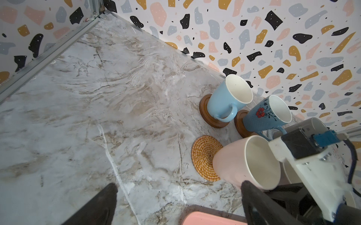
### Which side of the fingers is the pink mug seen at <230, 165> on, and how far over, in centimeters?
Right: 9.0 cm

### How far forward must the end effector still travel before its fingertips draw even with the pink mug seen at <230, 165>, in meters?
0.098 m

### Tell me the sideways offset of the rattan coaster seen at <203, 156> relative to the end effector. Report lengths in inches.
Right: 2.4 in

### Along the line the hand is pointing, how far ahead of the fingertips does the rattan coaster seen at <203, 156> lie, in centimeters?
17.7 cm

